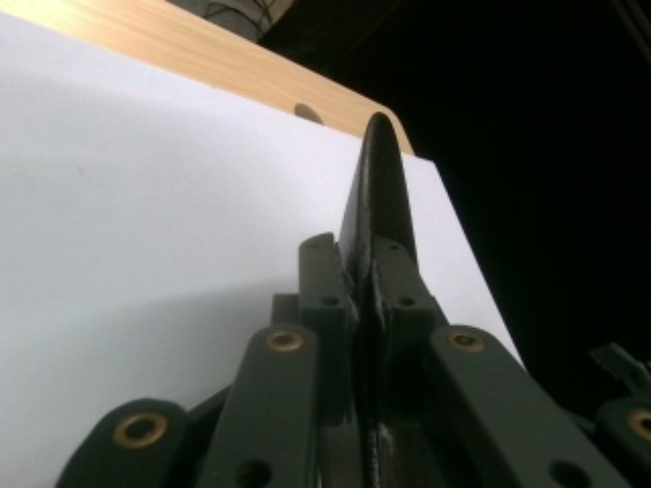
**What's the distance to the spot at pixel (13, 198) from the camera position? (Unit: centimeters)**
Seen from the camera, the spot at pixel (13, 198) lies at a depth of 18.8 cm.

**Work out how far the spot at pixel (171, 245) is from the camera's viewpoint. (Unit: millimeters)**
The camera sees the spot at pixel (171, 245) at a depth of 243 mm.

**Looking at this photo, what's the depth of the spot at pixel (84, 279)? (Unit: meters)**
From the lens, the spot at pixel (84, 279) is about 0.198 m away.

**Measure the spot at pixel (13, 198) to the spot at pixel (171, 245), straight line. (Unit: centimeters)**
The spot at pixel (13, 198) and the spot at pixel (171, 245) sit about 7.9 cm from each other.

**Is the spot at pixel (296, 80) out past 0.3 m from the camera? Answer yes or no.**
Yes

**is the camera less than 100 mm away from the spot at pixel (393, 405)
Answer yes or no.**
Yes

